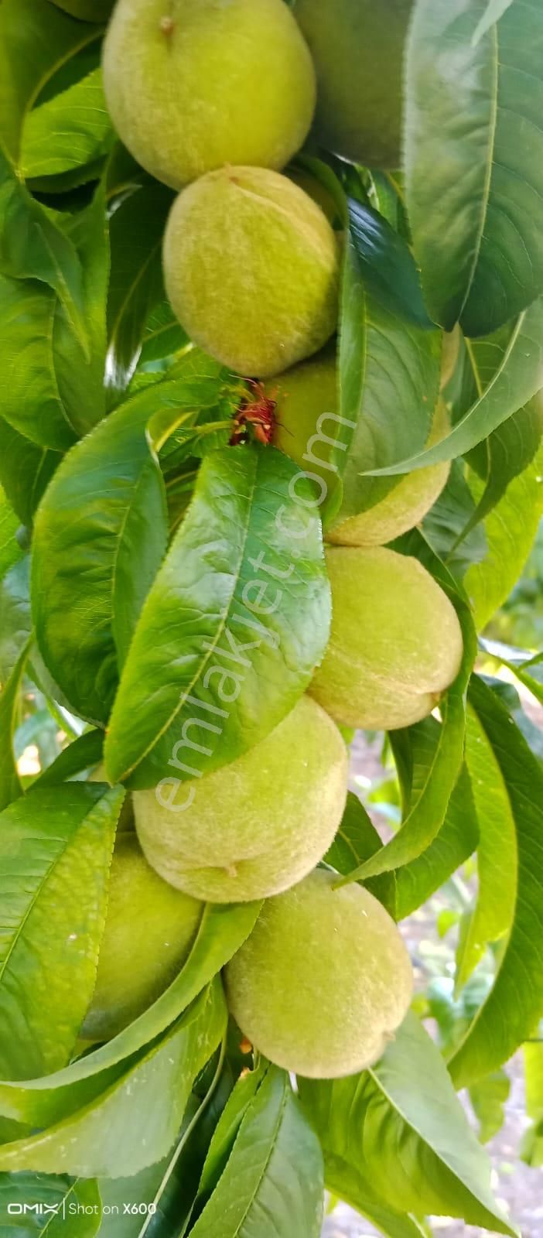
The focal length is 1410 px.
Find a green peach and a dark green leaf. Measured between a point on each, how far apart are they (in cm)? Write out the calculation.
Green peach: at (253, 814), depth ≈ 33.7 cm
Dark green leaf: at (444, 747), depth ≈ 37.9 cm
Gap in the image plane ≈ 5.2 cm
Depth gap = 37.9 - 33.7 = 4.2 cm
Total distance = √(gap in the image plane² + depth gap²) = √(5.2² + 4.2²) = 6.7 cm
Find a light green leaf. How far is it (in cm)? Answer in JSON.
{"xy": [223, 624], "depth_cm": 31.5}
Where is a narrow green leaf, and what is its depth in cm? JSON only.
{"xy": [101, 544], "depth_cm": 33.4}
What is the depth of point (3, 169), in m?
0.34
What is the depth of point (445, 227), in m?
0.31
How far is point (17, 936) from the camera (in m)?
0.33
